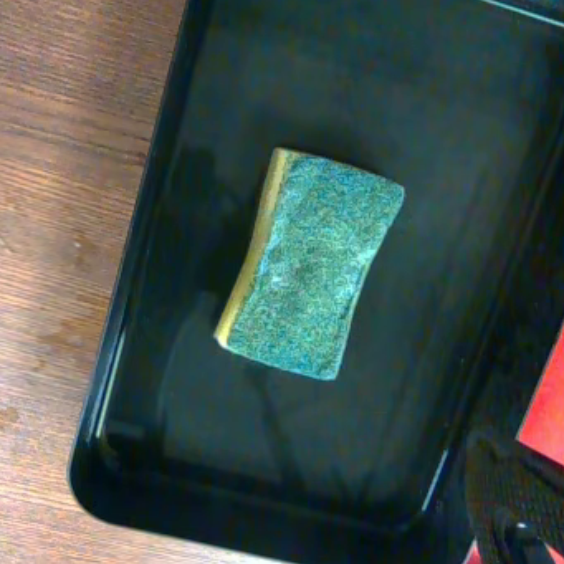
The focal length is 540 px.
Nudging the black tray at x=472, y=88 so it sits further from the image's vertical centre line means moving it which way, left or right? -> right
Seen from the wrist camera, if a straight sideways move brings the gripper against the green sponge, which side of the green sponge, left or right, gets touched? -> left
